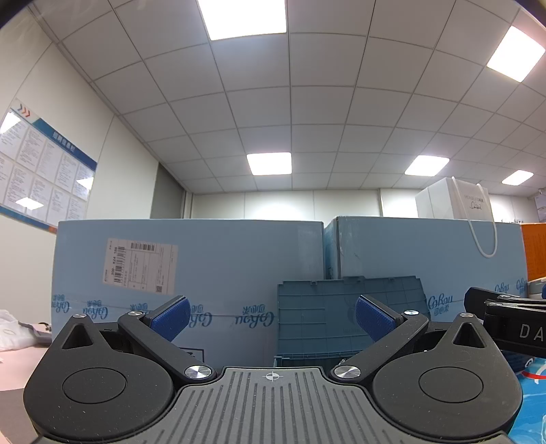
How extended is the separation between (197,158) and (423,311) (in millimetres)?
3449

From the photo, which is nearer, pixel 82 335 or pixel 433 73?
pixel 82 335

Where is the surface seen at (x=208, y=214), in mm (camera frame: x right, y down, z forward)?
(-1136, -380, 4340)

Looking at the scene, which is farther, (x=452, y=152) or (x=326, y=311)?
(x=452, y=152)

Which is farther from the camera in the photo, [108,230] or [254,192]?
[254,192]

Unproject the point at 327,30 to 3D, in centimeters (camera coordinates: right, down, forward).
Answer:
(38.7, -149.0, 137.8)

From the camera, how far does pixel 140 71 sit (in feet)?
5.424

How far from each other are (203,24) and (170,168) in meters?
2.491

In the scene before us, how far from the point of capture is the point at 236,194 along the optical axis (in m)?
4.396

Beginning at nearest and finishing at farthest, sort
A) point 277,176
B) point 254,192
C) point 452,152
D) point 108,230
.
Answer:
point 108,230 → point 452,152 → point 277,176 → point 254,192

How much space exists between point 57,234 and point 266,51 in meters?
1.946

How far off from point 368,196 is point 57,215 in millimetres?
4341

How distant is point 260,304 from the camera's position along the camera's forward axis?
0.344 metres

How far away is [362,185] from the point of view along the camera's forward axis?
13.325 feet

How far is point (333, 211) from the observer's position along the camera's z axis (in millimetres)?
4150

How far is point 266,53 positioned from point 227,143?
4.715 ft

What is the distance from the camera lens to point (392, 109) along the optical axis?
2.186 meters

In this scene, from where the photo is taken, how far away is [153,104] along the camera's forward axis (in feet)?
6.932

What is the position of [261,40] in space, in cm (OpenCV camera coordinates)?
(-9.0, -146.2, 149.9)

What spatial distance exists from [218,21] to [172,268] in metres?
1.778

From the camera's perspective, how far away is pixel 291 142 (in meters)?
2.937

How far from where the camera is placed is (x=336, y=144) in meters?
2.937

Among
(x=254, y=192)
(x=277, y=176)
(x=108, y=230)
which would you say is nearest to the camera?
(x=108, y=230)
